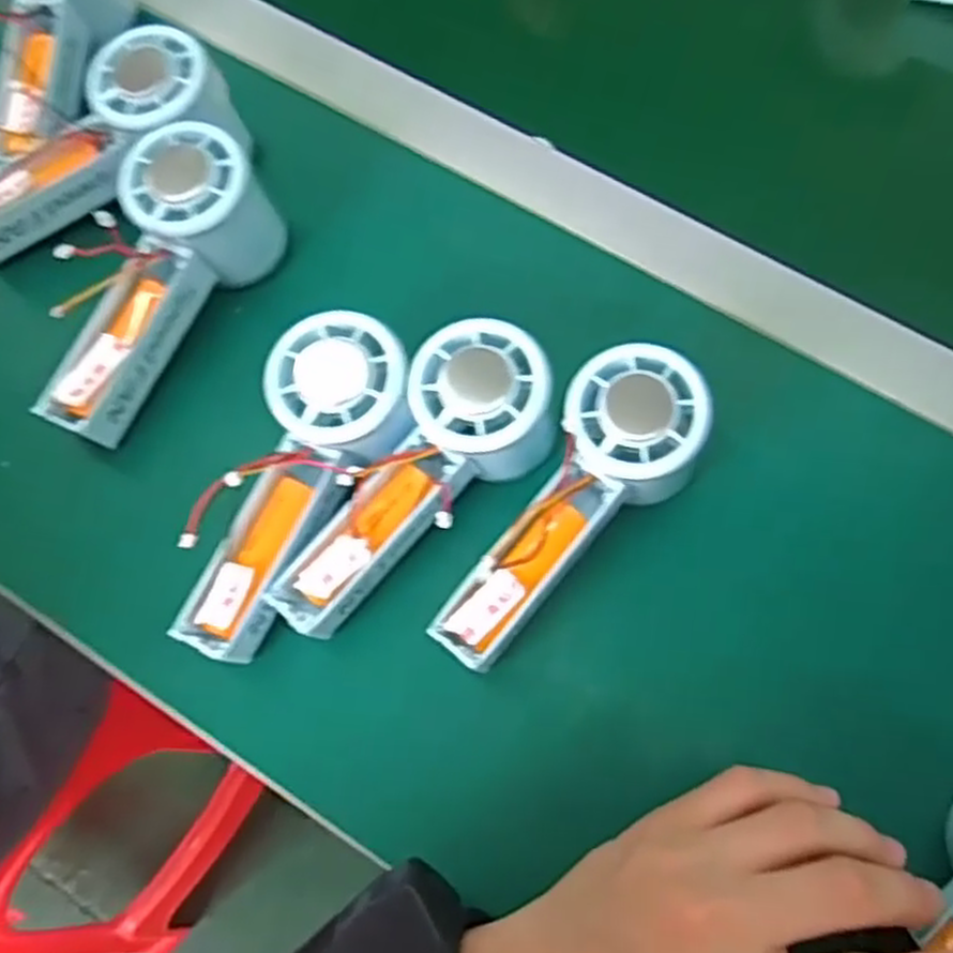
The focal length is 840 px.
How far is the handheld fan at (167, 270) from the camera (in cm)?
39.1
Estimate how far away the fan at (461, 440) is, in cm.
36.5
